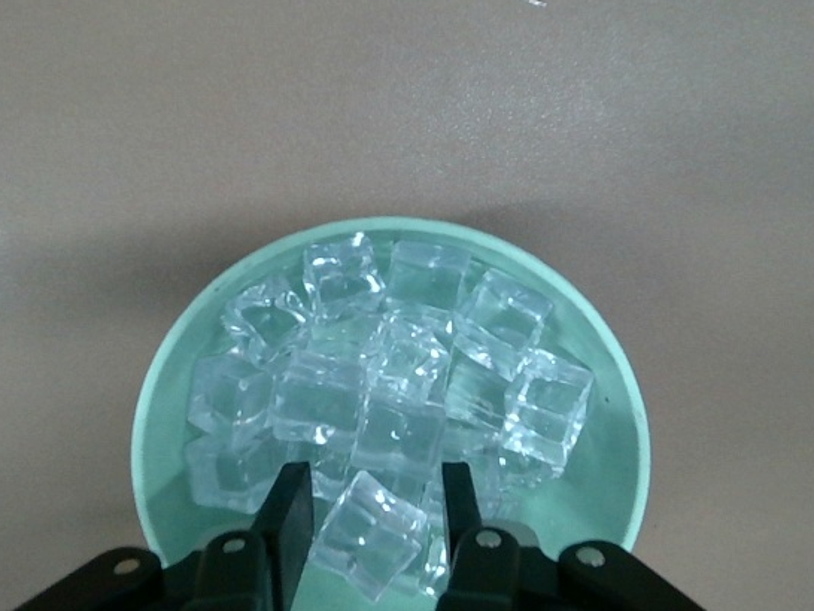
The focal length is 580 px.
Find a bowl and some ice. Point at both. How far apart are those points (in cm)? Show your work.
Bowl: at (597, 501), depth: about 15.8 cm
Ice: at (371, 535), depth: about 16.6 cm
Difference in the image plane: about 6.4 cm
Depth difference = 16.6 - 15.8 = 0.8 cm
Total distance = sqrt(difference in the image plane^2 + depth difference^2) = sqrt(6.4^2 + 0.8^2) = 6.4 cm
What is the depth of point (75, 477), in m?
0.20
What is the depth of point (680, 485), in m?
0.20
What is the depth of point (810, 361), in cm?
19.8
